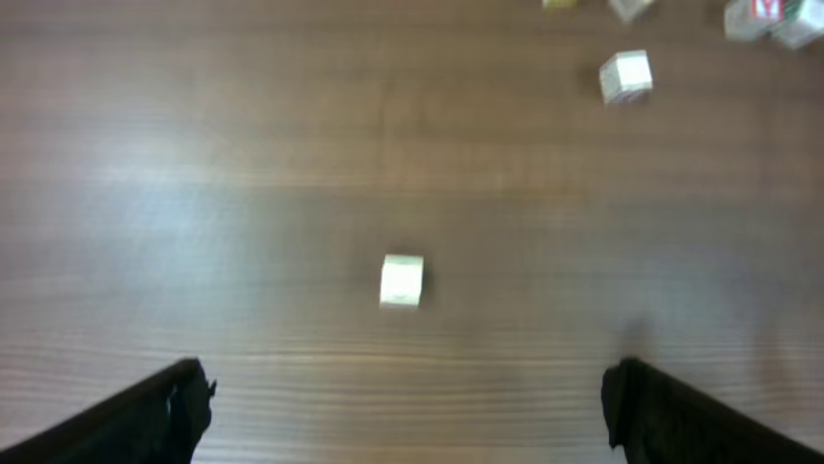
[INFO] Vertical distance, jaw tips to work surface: 26 centimeters
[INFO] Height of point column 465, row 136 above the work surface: 0 centimeters
